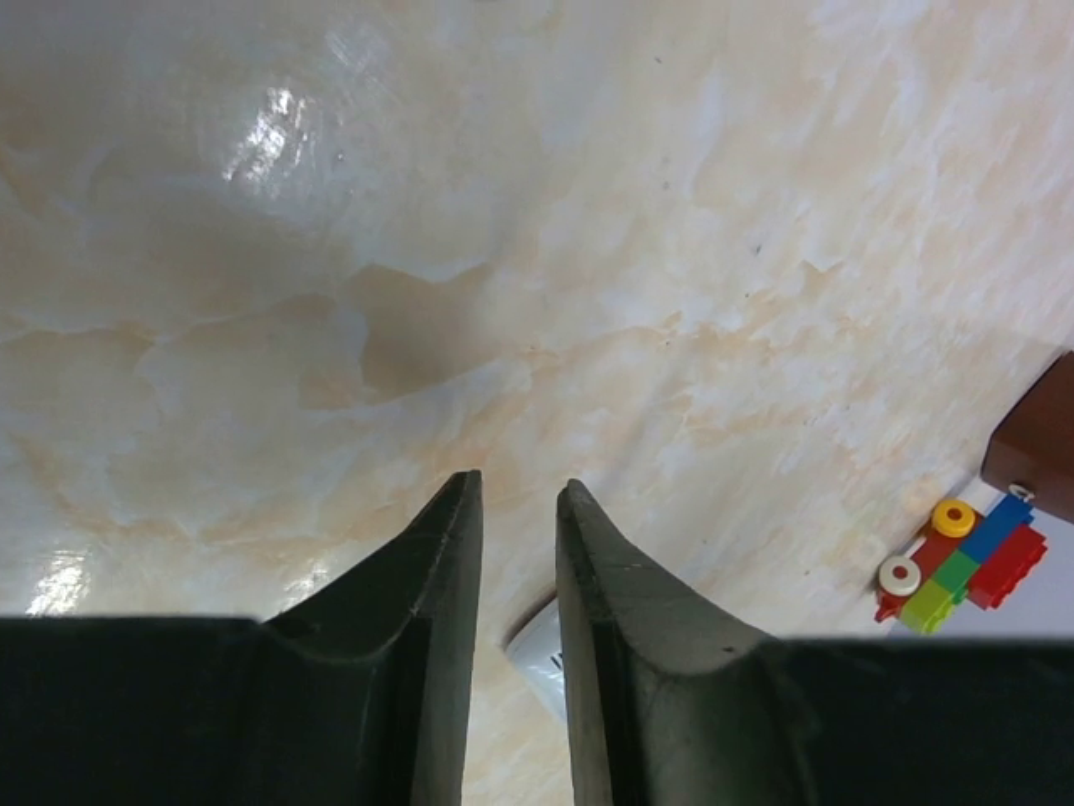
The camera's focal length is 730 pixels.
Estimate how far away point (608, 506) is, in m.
0.23
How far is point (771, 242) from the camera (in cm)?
20.3
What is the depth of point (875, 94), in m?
0.20
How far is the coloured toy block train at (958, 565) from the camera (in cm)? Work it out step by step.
Actual size ≈ 14.0 cm
Opposite edges: (905, 622), (1027, 493)
Size in pixels = √((1027 - 905)² + (622 - 493)²) = 178 px
Depth = focal length · actual size / size in pixels = 730 · 14.0 / 178 = 57.4 cm
